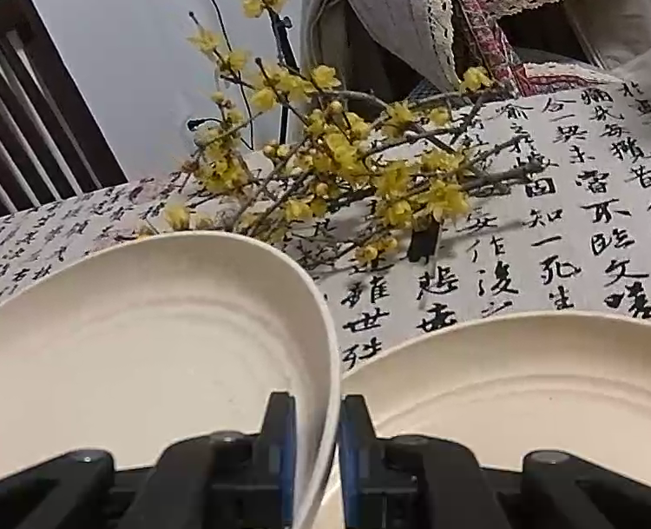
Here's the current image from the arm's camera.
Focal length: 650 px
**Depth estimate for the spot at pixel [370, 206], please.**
40.8 centimeters.

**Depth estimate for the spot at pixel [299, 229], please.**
40.8 centimeters.

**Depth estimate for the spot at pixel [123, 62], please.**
133.1 centimeters.

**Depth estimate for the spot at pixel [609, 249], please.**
30.4 centimeters.

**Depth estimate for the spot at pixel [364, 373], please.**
24.7 centimeters.

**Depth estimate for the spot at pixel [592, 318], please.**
23.0 centimeters.

